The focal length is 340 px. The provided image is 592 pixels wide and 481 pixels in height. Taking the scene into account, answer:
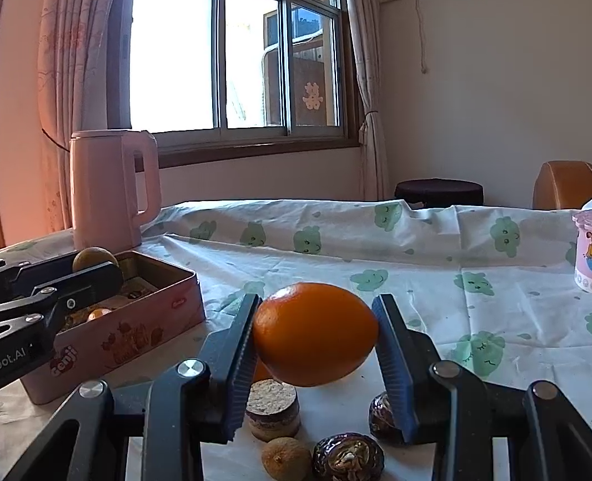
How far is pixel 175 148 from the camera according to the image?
1417 millimetres

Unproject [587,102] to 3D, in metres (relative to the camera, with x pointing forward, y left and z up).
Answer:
(1.521, -1.957, 0.891)

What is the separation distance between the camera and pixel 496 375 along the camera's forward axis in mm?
203

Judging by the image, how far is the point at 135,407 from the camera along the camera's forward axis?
0.218 feet

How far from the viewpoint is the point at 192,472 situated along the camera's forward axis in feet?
0.158

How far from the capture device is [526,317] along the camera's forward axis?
26.7cm

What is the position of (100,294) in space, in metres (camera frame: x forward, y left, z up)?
(0.157, 0.103, -0.030)

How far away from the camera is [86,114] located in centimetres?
100.2

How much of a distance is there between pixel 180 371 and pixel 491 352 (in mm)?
243

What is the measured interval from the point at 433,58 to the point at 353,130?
0.869 metres

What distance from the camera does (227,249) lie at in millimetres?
512

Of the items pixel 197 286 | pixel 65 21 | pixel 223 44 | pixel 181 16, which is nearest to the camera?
pixel 197 286

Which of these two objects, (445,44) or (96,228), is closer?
(96,228)

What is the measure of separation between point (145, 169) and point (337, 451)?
528 mm

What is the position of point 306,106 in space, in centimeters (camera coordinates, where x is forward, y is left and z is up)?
(216.8, -6.7, 89.4)

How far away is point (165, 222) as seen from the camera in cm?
60.8

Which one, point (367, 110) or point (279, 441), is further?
point (367, 110)

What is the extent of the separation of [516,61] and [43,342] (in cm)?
266.7

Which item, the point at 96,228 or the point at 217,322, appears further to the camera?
the point at 96,228

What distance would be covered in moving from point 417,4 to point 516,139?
1.316 meters

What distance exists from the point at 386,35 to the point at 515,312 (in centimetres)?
274.6

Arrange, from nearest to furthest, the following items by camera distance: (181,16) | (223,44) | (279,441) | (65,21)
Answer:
(279,441) < (65,21) < (181,16) < (223,44)

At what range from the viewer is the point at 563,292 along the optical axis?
297mm
